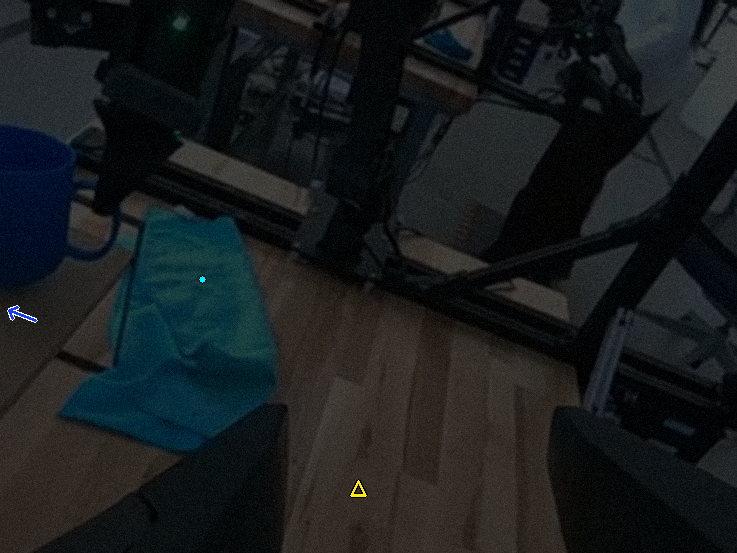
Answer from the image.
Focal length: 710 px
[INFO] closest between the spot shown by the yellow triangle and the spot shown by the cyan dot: the spot shown by the yellow triangle
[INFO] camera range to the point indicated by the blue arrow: 49.8 cm
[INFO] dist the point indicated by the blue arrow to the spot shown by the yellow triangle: 35.0 cm
